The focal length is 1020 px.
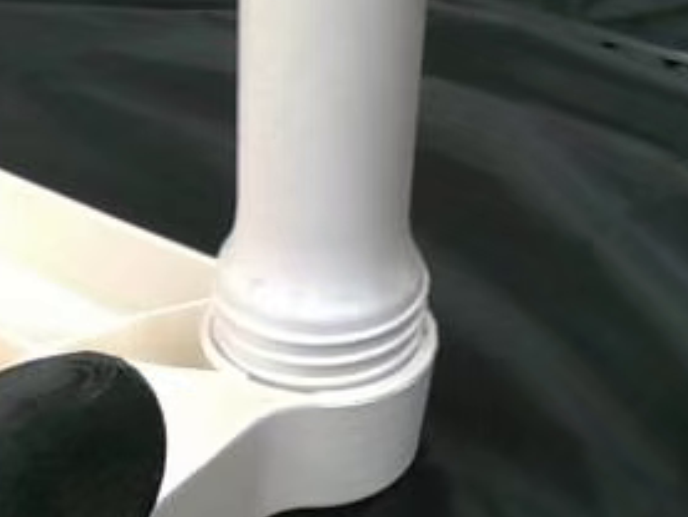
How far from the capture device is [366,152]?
20.4 cm

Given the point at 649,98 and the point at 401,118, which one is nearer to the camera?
the point at 401,118

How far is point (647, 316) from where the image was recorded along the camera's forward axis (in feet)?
1.002

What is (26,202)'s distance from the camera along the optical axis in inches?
11.02

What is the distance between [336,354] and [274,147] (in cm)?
4.7

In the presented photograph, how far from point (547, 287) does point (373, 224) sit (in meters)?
0.117

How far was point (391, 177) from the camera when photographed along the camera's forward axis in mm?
213

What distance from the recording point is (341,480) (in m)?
0.233

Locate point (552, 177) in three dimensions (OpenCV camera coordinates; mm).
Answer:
(76, -29, 370)

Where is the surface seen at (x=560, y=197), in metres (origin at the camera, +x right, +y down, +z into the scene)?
(0.076, -0.021, 0.358)

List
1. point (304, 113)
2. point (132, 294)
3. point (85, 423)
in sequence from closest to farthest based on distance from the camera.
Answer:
point (85, 423), point (304, 113), point (132, 294)

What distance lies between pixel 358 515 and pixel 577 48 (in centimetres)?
29.1

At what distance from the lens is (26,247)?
0.283 metres

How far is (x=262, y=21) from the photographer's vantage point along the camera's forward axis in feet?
0.634

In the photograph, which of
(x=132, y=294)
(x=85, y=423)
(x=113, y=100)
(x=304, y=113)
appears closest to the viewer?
(x=85, y=423)

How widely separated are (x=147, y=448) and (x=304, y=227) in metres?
0.116

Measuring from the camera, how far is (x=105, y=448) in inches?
3.43

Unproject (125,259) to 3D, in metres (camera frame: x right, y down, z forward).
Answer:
(-0.058, 0.000, 0.270)

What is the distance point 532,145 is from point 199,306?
0.193 m

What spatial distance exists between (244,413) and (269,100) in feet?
0.216

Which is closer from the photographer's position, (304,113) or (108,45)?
(304,113)

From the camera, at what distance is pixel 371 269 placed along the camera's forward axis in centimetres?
21.9

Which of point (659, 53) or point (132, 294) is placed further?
point (659, 53)
